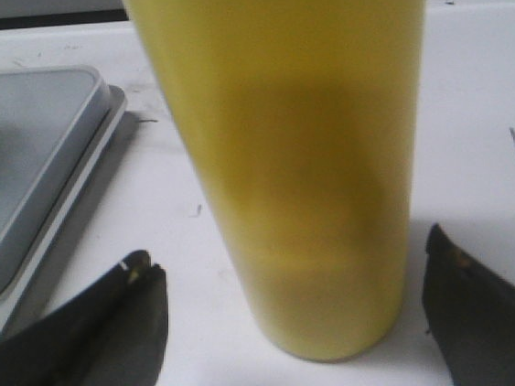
Input: If a spotlight crossed the photo starting at the left edge, would it light the scale @ x=57, y=115 before or after lighting the centre?
Output: Before
Input: Suppose someone pokes the scale @ x=57, y=115 so it slides right in the picture; does it go away from the centre or toward the centre of the frame?
Output: Toward the centre
